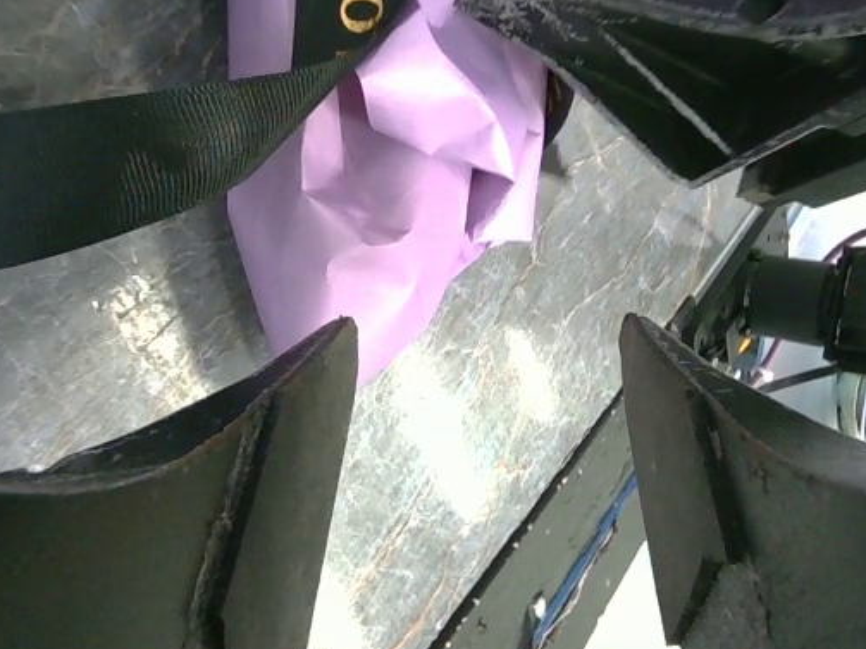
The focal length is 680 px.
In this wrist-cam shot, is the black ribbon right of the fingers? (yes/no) No.
